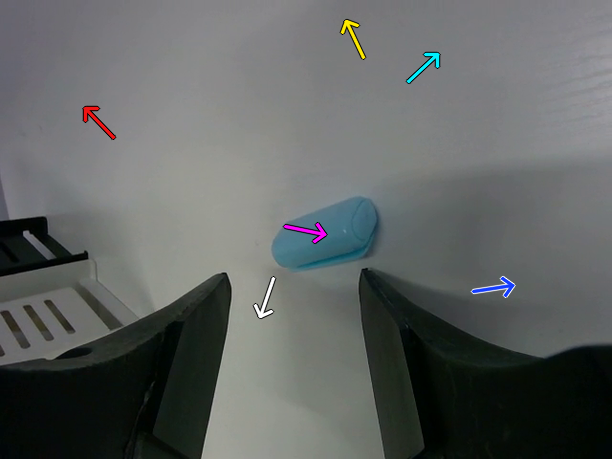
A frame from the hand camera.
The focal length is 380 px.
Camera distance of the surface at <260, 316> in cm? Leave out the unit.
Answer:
19
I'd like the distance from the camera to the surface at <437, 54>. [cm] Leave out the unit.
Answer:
12
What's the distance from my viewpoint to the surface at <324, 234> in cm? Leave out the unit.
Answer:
13
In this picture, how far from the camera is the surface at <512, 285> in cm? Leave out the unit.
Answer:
12
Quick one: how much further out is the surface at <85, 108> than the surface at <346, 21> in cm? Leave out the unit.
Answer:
15
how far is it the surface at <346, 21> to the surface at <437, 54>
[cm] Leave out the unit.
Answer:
4
